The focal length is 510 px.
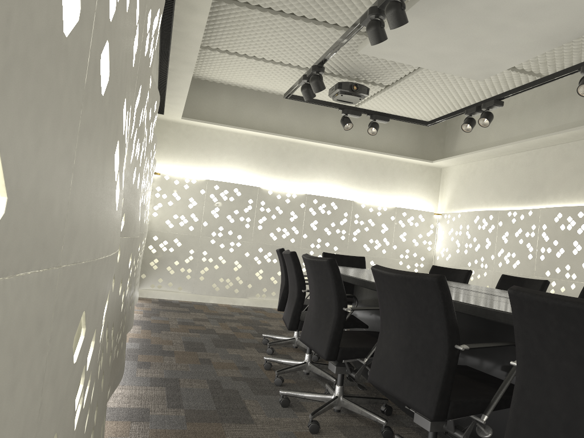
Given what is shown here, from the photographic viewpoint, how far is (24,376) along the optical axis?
13.5 inches

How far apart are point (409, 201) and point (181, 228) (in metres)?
2.95

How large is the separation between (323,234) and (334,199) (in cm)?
44

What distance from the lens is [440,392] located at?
5.08ft

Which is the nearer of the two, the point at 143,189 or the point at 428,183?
the point at 143,189

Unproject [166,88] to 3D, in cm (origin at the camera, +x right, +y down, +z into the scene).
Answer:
(-110, -115, 443)

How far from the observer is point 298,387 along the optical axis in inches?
112

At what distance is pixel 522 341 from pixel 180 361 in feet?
7.43

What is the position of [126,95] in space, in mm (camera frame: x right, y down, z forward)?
(-230, -172, 703)

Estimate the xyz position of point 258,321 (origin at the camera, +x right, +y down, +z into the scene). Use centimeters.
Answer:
(-33, 100, 493)

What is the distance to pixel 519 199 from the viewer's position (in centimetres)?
521

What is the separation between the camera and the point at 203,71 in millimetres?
5346

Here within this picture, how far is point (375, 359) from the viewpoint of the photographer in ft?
6.26

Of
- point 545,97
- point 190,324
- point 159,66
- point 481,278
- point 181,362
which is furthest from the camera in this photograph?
point 481,278

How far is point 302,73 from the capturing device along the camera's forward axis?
5048mm

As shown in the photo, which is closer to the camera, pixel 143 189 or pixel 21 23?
pixel 21 23

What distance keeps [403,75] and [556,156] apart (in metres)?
1.64

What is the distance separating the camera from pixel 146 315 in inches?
179

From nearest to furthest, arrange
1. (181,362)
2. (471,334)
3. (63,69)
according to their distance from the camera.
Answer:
(63,69)
(471,334)
(181,362)

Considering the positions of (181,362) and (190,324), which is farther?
(190,324)

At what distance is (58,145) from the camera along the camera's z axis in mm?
353

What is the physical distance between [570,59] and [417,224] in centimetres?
300

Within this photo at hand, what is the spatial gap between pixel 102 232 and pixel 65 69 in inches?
9.3
